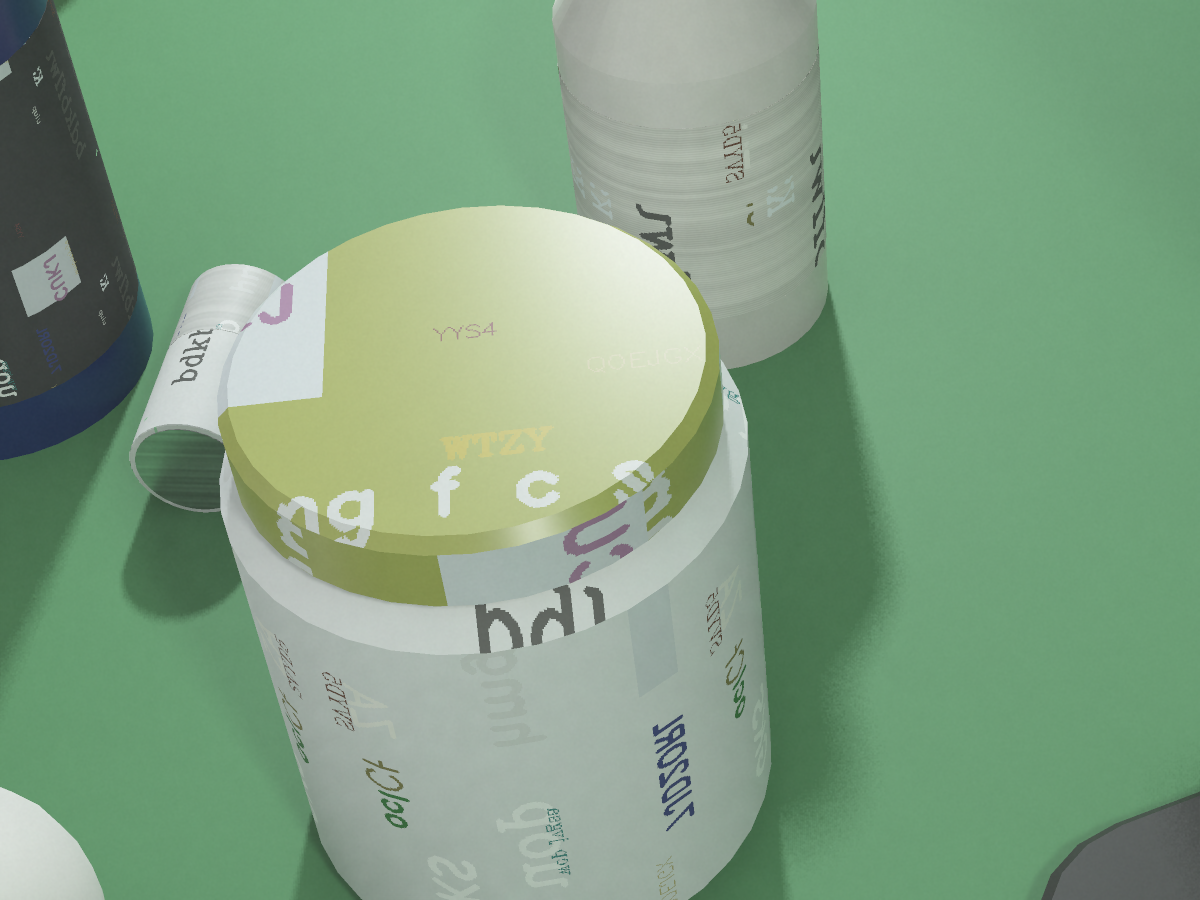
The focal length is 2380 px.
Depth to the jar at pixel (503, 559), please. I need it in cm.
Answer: 34.3
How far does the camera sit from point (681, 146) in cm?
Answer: 47.2
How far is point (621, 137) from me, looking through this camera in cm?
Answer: 47.5
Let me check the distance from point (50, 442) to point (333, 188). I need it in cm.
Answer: 9.9
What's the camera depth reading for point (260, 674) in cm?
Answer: 46.6
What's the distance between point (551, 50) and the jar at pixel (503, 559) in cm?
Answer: 28.6
